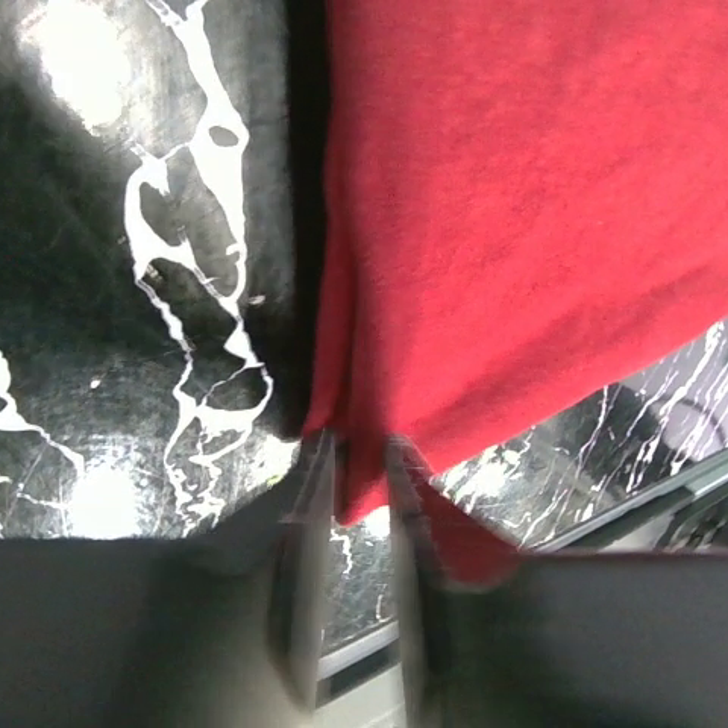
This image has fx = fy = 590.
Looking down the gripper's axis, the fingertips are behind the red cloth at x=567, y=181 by 0.06 m.
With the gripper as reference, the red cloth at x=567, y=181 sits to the right.
